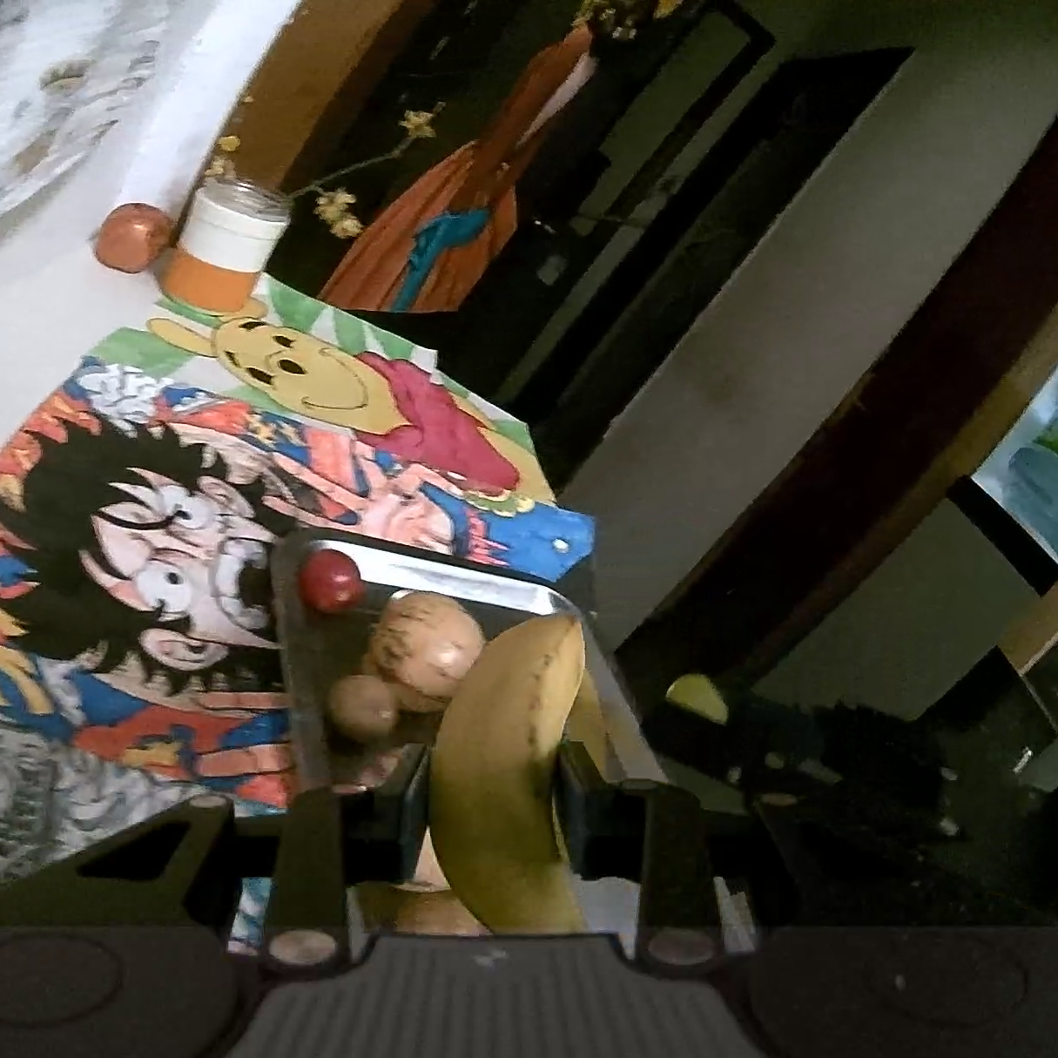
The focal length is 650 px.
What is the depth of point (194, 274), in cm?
43.9
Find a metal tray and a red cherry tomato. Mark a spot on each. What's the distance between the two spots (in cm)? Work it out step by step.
Metal tray: pixel (323, 646), depth ≈ 29.1 cm
Red cherry tomato: pixel (328, 579), depth ≈ 29.8 cm
Difference in the image plane ≈ 3.1 cm
Depth difference = 29.8 - 29.1 = 0.7 cm
Straight-line distance = √(difference in the image plane² + depth difference²) = √(3.1² + 0.7²) = 3.2 cm
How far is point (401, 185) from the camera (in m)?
0.782
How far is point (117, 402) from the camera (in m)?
0.325
